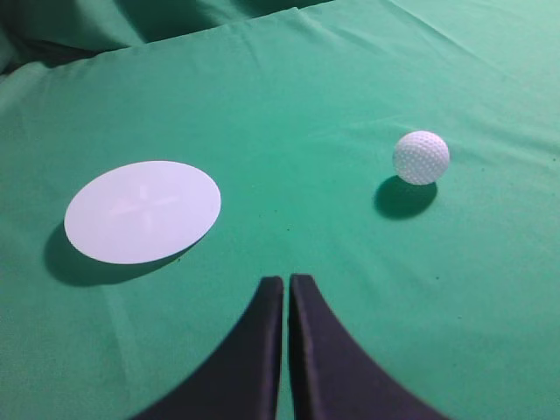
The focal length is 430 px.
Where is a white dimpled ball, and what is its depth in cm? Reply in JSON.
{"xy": [421, 157], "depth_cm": 30.5}
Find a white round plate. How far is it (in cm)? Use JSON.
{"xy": [143, 212], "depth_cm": 34.5}
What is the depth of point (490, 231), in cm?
28.9
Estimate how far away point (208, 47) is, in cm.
61.8
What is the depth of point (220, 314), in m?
0.268
